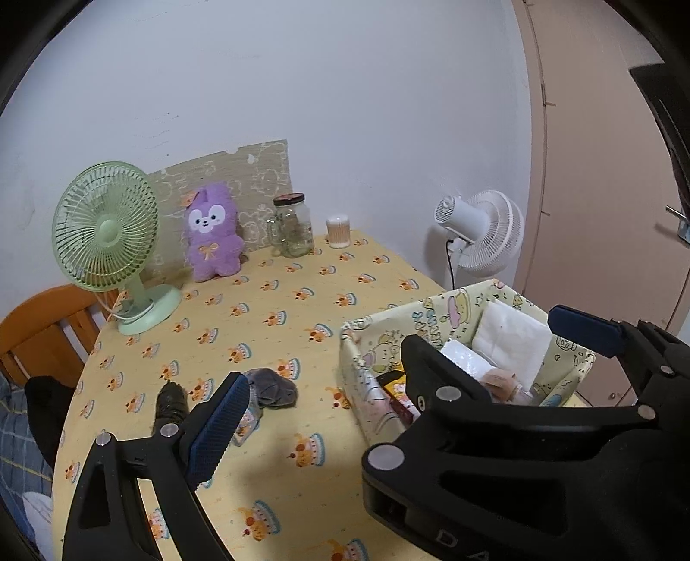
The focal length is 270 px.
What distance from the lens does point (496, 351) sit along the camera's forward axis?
245mm

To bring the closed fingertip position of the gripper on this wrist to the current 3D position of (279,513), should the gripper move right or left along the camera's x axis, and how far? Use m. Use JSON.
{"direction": "left", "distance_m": 0.059}

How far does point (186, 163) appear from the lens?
488 millimetres

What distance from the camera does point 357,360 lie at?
189 millimetres

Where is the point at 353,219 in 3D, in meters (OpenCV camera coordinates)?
(0.015, -0.241, 0.748)

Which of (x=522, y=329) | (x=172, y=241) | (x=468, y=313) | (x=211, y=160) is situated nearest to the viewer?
(x=522, y=329)

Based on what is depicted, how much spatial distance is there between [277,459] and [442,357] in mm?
211

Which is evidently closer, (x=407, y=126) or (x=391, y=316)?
(x=391, y=316)

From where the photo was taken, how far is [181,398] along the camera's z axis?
0.836 ft

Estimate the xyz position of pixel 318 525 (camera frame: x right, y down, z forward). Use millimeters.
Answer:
(-24, 184, 160)

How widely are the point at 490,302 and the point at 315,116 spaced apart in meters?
0.609

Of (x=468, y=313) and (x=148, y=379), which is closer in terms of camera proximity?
(x=468, y=313)

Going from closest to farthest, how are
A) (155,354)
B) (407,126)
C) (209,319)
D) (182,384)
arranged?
(182,384)
(155,354)
(209,319)
(407,126)

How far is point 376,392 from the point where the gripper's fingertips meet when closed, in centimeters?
4.6

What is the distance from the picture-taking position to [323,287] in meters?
0.480

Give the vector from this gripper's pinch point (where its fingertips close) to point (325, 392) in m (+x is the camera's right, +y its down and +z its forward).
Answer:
(-0.025, 0.066, 0.156)

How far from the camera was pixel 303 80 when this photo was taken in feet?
1.613

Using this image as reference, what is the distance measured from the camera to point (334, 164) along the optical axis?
2.116 ft

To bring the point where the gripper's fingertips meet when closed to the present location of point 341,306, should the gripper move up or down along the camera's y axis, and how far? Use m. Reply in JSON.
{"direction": "up", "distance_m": 0.028}

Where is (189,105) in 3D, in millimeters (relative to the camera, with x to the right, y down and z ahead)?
(-375, -467, 413)

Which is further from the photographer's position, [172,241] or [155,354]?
[172,241]

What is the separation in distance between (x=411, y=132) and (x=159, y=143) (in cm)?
70.1

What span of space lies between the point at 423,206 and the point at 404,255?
0.180 metres

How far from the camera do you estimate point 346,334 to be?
21.6 cm

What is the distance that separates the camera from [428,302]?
9.72 inches

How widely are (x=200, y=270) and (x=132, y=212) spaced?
238mm

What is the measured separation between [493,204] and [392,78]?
0.488 meters
